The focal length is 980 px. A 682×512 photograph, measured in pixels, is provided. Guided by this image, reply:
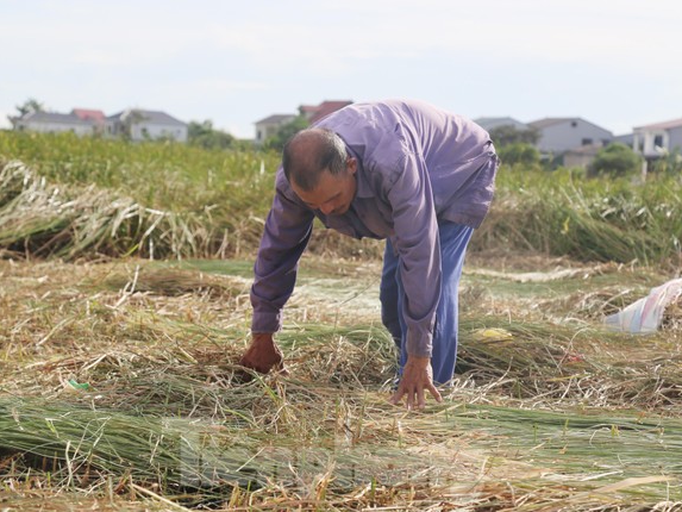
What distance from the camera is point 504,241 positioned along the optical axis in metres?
7.67

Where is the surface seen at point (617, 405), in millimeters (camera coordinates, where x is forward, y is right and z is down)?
(3076, 863, 467)

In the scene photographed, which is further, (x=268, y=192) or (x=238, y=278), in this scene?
(x=268, y=192)

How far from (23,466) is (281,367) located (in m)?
1.04

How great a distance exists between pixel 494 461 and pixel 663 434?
0.62m

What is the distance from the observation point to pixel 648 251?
6917 mm

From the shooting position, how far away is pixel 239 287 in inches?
188

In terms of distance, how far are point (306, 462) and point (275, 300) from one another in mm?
907

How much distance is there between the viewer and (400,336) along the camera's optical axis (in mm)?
3451

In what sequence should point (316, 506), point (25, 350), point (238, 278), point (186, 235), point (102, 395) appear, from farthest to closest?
point (186, 235)
point (238, 278)
point (25, 350)
point (102, 395)
point (316, 506)

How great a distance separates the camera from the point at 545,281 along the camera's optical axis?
592 cm

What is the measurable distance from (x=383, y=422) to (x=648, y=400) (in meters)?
1.02

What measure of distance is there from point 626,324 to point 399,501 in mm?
2589

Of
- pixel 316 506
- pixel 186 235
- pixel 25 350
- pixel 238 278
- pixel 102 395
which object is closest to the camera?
pixel 316 506

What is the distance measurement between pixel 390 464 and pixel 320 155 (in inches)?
31.4

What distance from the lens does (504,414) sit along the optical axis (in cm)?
271

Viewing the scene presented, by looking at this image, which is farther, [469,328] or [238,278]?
[238,278]

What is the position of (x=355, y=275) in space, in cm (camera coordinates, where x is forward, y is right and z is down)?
(592, 9, 12)

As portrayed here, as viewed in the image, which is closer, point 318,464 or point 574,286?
point 318,464

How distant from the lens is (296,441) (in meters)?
2.34

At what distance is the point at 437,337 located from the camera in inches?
122

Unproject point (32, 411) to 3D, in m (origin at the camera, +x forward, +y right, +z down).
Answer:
(2.47, -0.78, 0.39)

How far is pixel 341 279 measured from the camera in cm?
569
